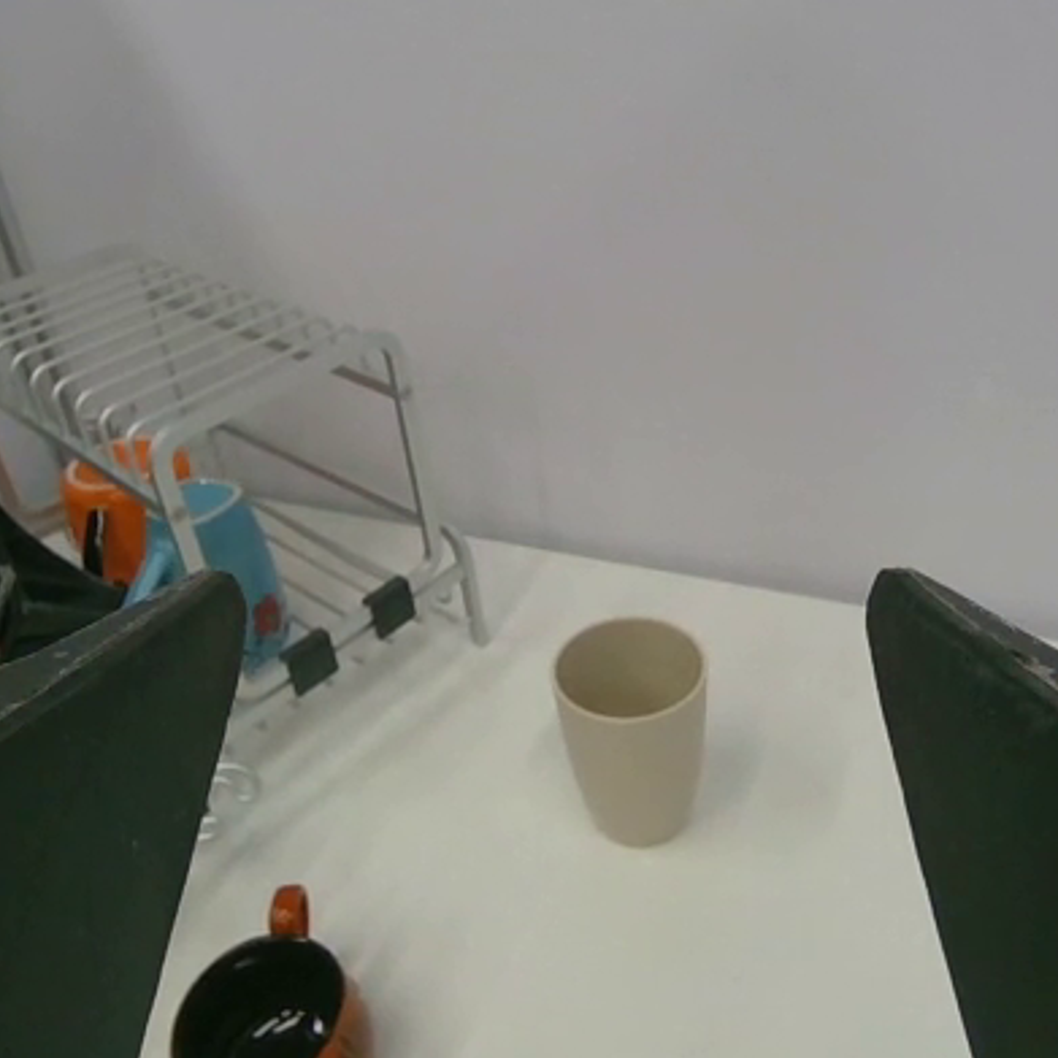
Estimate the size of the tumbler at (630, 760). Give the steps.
Actual size ~ 11.9 cm
Edges: (630, 618), (630, 845)
Size in the image = 845 - 618 = 227 px
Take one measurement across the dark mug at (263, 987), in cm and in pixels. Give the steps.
Actual size ~ 7.0 cm
Edges: (190, 987), (350, 987)
Size in the image = 350 - 190 = 160 px
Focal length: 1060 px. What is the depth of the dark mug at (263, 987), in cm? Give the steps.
Depth = focal length * actual size / size in the image = 1060 * 7.0 / 160 = 46.4 cm
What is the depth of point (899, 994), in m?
0.477
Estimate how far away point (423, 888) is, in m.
0.552
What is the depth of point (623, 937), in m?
0.516
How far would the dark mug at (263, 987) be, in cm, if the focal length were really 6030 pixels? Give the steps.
Depth = focal length * actual size / size in the image = 6030 * 7.0 / 160 = 263.8 cm
